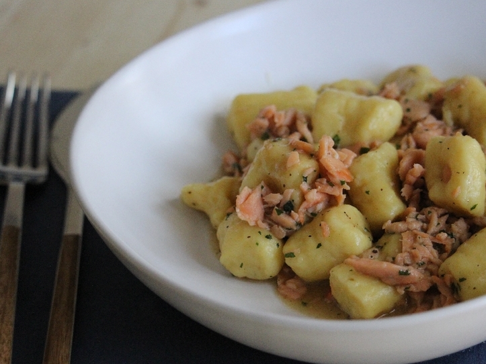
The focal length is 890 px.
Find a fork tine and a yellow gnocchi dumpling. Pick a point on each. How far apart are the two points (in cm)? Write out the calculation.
Fork tine: pixel (30, 123), depth ≈ 43.3 cm
Yellow gnocchi dumpling: pixel (377, 186), depth ≈ 33.8 cm
Difference across the image ≈ 16.4 cm
Depth difference = 43.3 - 33.8 = 9.5 cm
Straight-line distance = √(difference across the image² + depth difference²) = √(16.4² + 9.5²) = 19.0 cm
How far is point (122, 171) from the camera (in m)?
0.37
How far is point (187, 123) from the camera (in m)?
0.41
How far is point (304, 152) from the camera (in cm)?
33.8
